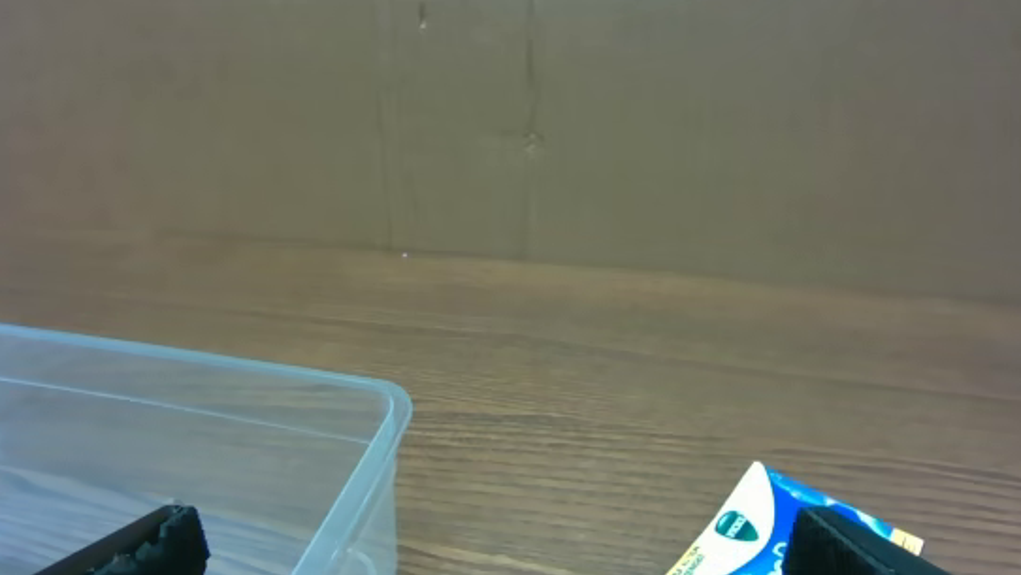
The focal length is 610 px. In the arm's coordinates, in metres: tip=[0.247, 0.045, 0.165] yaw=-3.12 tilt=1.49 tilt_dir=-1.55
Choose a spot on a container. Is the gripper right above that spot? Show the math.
Container: pixel (63, 430)
Spot straight below the gripper: below the image
Offset right in the image ≈ -0.244 m
Offset up in the image ≈ 0.205 m
Image right, in the arm's axes = (cos(yaw), sin(yaw)) = (cos(-3.12), sin(-3.12)) = (-1.000, -0.022)
Image up, in the arm's axes = (-sin(yaw), cos(yaw)) = (0.022, -1.000)
Move = offset right × image right + offset up × image up = -0.244 × (-1.000, -0.022) + 0.205 × (0.022, -1.000) = (0.249, -0.200) m
Target = tip + move = (0.247, 0.045) + (0.249, -0.200) = (0.496, -0.155) m
Length of the move = √(0.249² + (-0.200)²) = 0.319 m
Lined up (within 0.02 m)? 0.319 ≥ 0.02, so no
